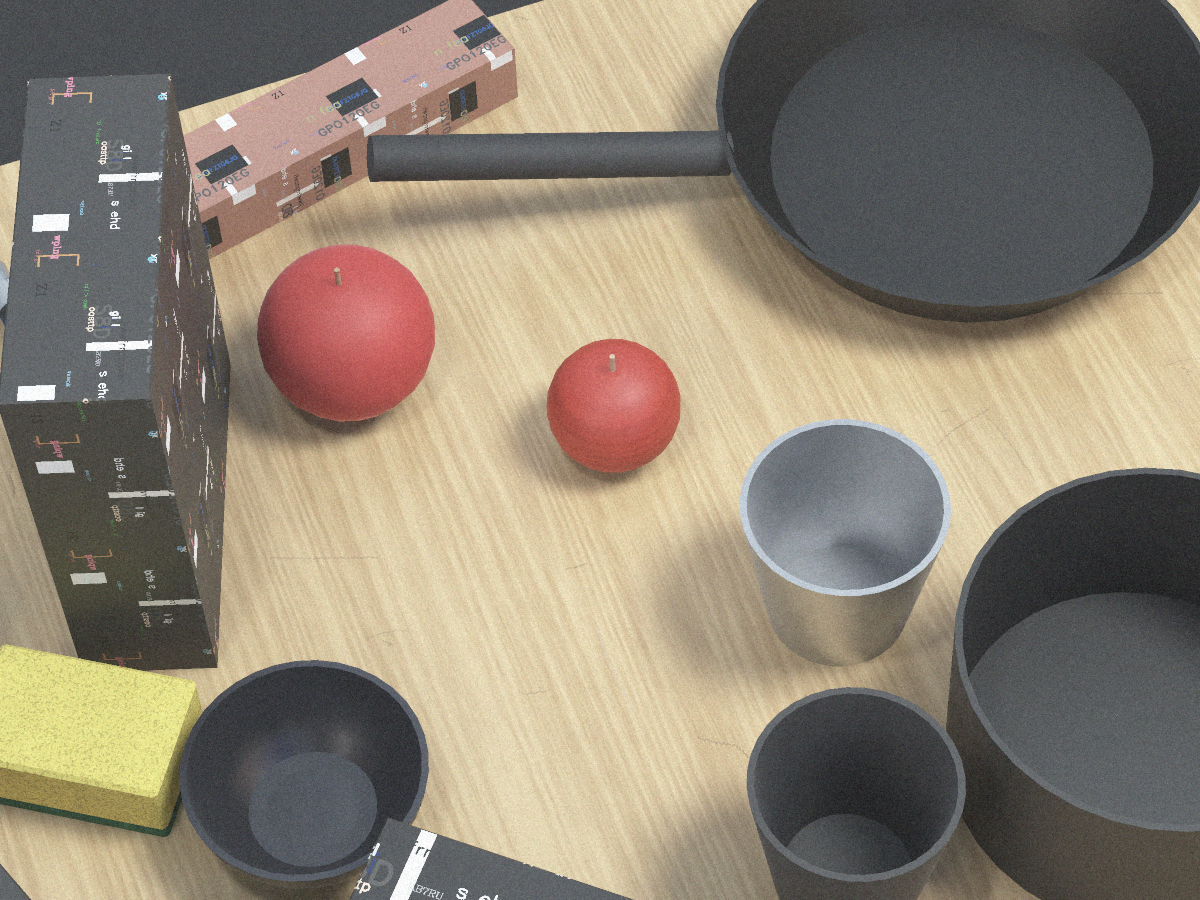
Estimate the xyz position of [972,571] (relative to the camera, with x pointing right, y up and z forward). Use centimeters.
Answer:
(15.3, -5.0, 127.6)

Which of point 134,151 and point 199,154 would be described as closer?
point 134,151

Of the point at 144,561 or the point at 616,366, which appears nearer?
the point at 144,561

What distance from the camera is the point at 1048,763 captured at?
132.8 centimetres

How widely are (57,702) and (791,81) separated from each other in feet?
1.607

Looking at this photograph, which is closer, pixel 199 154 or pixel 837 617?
pixel 837 617

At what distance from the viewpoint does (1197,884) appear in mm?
1251

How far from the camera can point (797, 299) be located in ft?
4.837

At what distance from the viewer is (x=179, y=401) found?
50.28 inches

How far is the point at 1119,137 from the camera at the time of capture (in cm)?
152.0

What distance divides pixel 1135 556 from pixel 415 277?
1.218 ft

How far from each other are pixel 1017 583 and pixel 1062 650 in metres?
0.044

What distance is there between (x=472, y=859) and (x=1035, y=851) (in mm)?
230

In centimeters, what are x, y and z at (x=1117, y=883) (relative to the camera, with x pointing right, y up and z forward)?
(20.9, -17.5, 125.5)

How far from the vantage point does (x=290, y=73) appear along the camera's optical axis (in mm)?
2360

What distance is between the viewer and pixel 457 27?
1524 mm

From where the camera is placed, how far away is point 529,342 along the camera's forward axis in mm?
1464
